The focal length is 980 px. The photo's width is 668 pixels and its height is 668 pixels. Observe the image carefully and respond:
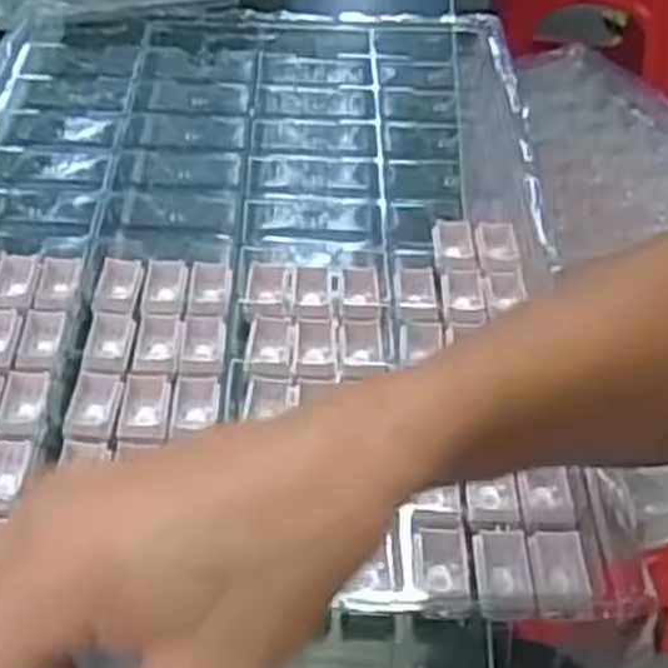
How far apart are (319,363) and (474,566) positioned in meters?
0.129

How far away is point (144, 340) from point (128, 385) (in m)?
0.035

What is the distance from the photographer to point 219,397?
1.551 feet

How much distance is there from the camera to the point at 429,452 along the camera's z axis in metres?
0.272

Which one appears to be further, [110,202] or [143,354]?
[110,202]

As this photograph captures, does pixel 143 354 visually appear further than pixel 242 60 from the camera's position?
No

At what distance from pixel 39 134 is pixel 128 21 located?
157 mm

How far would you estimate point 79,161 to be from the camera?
2.024ft

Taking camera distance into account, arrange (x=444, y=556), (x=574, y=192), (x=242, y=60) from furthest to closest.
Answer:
(x=574, y=192), (x=242, y=60), (x=444, y=556)

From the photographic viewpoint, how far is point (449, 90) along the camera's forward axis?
2.288 ft

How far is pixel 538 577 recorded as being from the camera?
1.342ft

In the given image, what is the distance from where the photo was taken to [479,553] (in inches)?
16.17

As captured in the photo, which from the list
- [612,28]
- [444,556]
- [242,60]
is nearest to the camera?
[444,556]

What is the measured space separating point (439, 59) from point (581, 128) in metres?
0.352

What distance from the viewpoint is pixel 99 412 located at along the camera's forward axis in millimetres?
465

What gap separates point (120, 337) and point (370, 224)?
16.2 cm

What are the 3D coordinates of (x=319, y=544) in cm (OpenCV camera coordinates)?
(-0.4, 5.4, 25.1)

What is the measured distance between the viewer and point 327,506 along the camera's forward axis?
0.252 metres

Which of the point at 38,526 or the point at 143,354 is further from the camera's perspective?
the point at 143,354

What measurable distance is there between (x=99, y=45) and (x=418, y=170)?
273 millimetres

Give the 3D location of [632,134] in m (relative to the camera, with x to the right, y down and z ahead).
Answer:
(0.307, -0.206, 1.019)

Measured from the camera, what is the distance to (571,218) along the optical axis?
889mm

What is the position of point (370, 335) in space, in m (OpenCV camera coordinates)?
(0.019, 0.001, 0.504)
